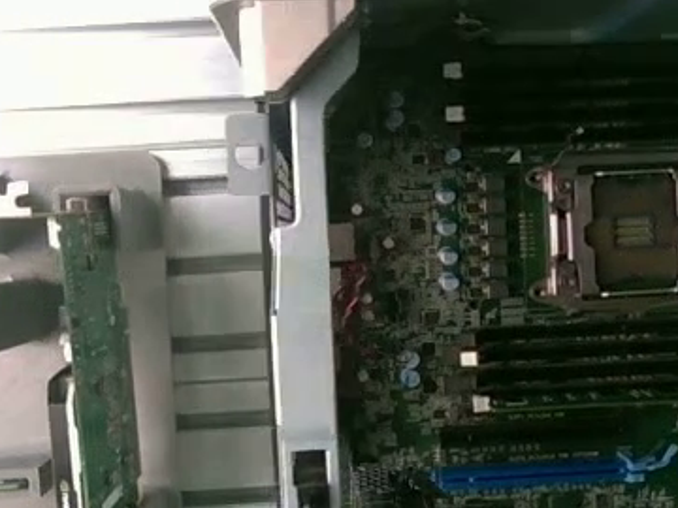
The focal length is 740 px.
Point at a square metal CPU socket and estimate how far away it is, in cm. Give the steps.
Position in the image: (633, 217)
Endpoints: (627, 153), (633, 308)
Size in the image = √((633 - 627)² + (308 - 153)²) = 155 px
True size ≈ 7.5 cm
Depth = focal length · true size / size in the image = 740 · 7.5 / 155 = 35.8 cm
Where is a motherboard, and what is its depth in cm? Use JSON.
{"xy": [620, 260], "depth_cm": 35.9}
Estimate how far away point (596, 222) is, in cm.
35.9
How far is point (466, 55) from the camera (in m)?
0.348
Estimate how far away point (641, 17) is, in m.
0.324
